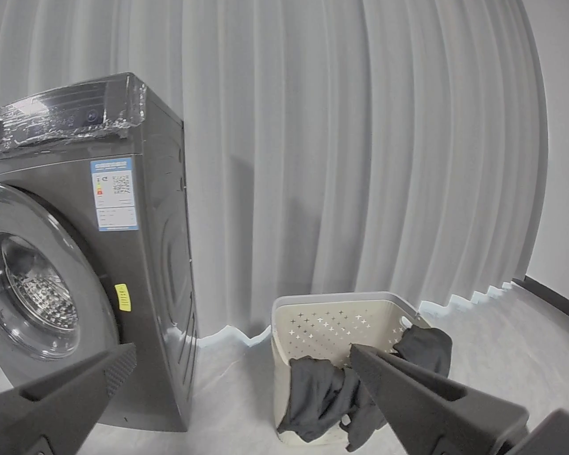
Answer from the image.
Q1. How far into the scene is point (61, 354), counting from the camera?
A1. 310 mm

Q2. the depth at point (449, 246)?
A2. 1050 mm

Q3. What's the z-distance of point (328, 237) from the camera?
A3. 841 mm

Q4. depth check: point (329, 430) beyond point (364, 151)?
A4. no

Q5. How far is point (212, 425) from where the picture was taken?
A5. 513 mm

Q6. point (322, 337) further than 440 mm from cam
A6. yes

